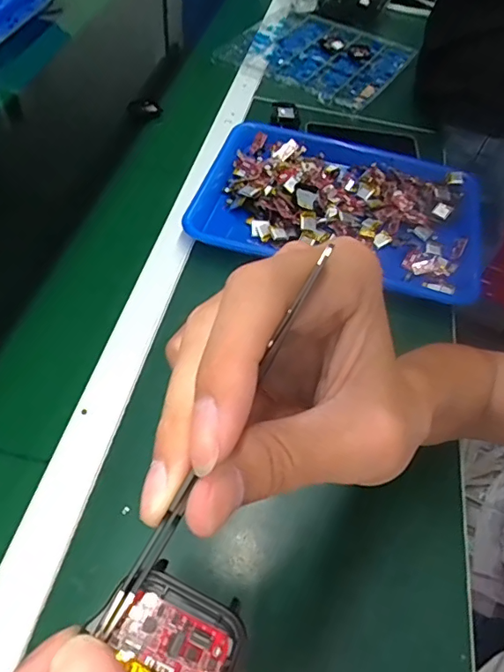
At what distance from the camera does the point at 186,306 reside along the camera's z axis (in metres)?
0.531

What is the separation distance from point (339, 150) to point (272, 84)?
0.210m

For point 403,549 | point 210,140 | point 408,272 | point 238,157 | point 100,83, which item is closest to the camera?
point 403,549

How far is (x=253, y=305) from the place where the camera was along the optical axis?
0.440ft

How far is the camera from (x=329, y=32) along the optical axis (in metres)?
0.925

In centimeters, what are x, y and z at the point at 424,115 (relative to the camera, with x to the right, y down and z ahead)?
(25.3, -32.4, 74.5)

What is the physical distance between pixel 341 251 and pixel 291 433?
0.059 m

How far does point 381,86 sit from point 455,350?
624 millimetres

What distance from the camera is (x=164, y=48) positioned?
1.532 metres

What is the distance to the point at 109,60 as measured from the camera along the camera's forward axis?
126.3cm

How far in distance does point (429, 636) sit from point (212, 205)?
475 millimetres

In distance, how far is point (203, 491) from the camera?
0.125 meters

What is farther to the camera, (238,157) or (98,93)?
(98,93)

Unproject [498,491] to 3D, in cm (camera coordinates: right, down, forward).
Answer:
(44.4, 28.0, 91.5)

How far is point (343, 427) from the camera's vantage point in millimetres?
153

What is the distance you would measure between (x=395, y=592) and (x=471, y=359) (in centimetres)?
18.4

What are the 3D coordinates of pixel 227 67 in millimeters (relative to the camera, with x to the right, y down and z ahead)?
(-41, -448, 848)

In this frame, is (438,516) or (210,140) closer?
(438,516)

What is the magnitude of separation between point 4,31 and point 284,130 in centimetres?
55.9

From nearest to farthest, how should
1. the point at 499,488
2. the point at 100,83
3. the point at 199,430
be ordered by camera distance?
the point at 199,430
the point at 499,488
the point at 100,83

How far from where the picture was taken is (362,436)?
0.151 meters

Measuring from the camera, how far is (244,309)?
0.440ft

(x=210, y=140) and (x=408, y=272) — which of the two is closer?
(x=408, y=272)
